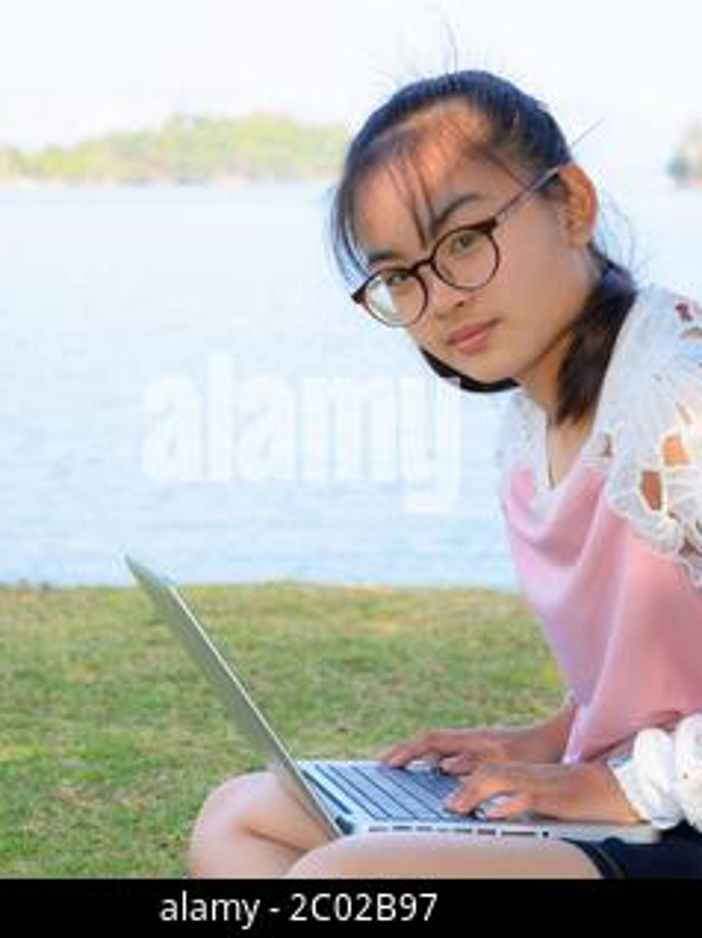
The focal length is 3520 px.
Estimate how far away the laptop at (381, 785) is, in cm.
205.7
